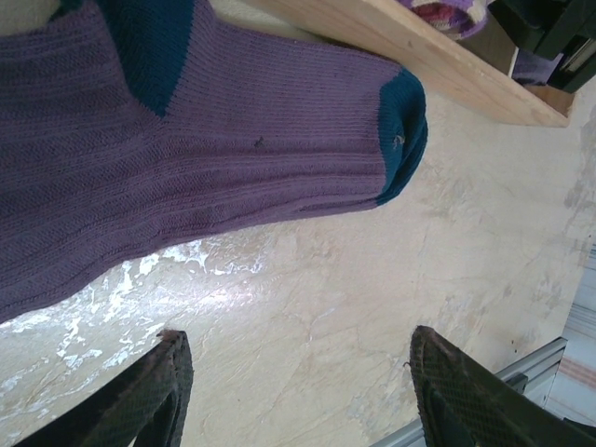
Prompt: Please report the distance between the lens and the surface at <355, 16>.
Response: Approximately 13.6cm.

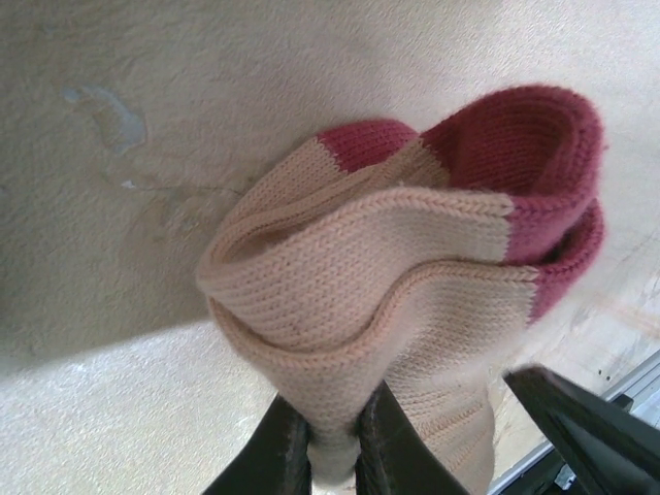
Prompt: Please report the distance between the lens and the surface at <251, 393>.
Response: Approximately 12.2cm.

